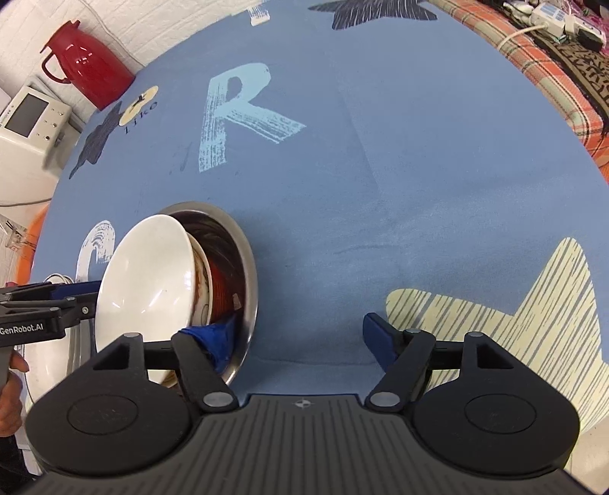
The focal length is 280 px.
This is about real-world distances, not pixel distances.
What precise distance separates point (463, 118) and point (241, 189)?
0.200 m

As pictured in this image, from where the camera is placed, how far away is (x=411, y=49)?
24.5 centimetres

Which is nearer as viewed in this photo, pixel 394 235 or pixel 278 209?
pixel 394 235

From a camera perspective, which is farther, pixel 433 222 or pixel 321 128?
pixel 321 128

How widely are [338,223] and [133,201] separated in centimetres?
25.7

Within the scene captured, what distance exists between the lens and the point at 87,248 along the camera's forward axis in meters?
0.307

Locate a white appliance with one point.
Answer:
[28,122]

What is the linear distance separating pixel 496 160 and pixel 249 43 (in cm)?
41.5

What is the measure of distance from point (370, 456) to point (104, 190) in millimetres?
455

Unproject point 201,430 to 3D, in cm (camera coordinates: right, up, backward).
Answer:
(-2.1, -3.6, -4.5)

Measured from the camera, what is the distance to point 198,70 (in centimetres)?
39.5

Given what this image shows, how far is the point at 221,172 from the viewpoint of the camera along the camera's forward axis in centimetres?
25.5

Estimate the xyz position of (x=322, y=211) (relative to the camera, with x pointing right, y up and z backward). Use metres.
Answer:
(0.013, 0.026, -0.201)

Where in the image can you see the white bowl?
[148, 282]

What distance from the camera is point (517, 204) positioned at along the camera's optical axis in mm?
153

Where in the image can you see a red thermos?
(89,71)

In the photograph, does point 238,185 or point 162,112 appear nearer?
point 238,185

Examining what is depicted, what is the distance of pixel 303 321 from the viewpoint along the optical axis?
0.176 m

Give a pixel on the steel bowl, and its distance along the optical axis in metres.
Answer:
(247,267), 0.135 metres

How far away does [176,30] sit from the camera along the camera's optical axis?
20.62 inches

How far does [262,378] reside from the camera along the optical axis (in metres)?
0.170
